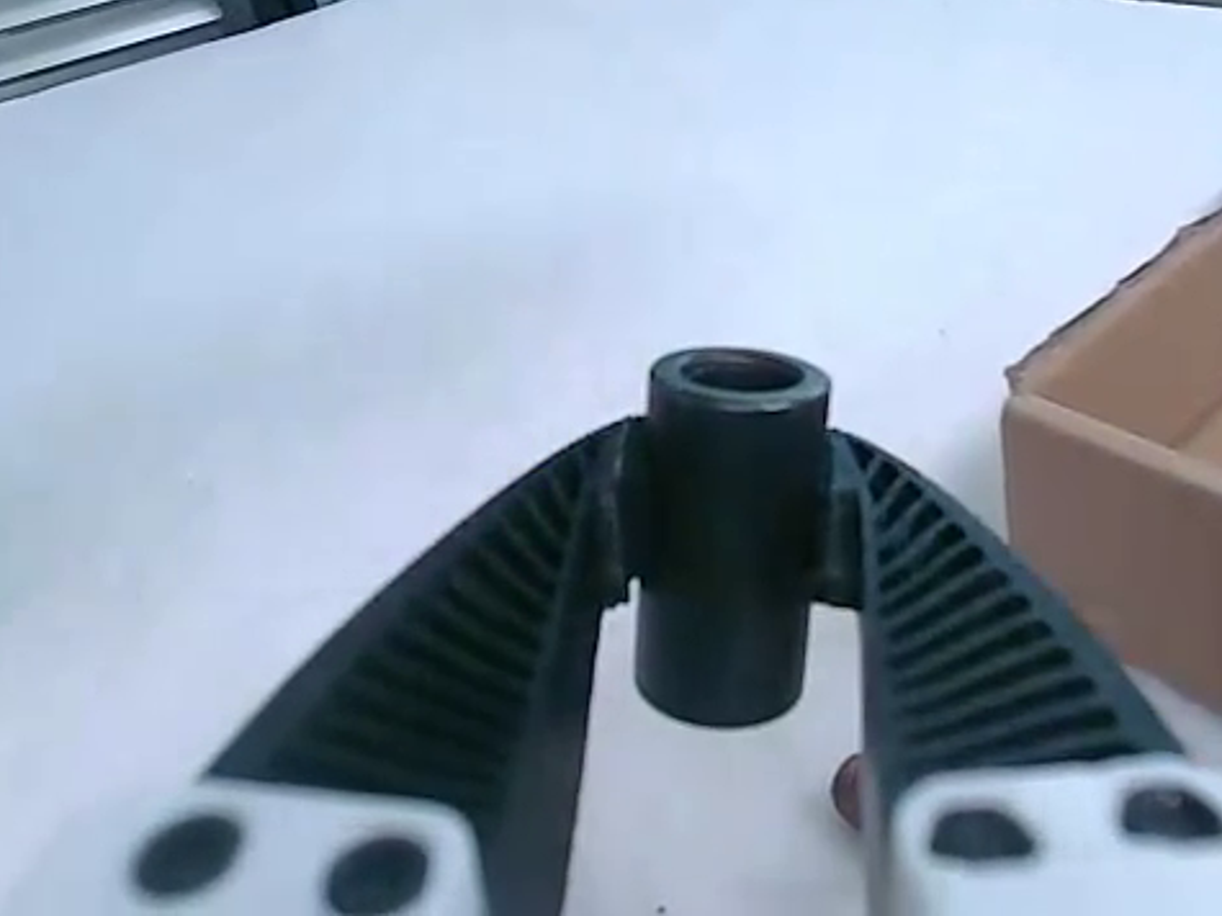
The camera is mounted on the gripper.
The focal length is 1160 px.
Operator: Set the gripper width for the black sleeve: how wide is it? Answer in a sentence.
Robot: That'd be about 2 centimetres.
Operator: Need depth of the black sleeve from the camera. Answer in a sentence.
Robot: I'd estimate 11 centimetres.
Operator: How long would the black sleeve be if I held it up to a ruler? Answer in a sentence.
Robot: It's 4 centimetres long.
